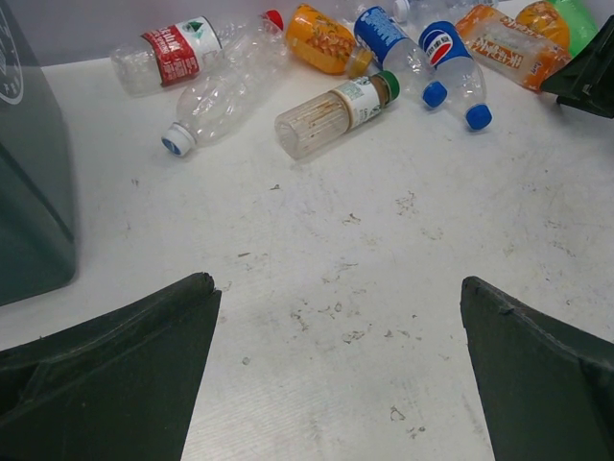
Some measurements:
Depth-wise, along the approach, the green cap at (385, 74) lies in front of the fingers by 41.4 centimeters.
The gap between the jaw tips and the bottle at (337, 110) is about 37.5 centimeters.
Relative to my fingers, the green cap at (385, 74) is on my right.
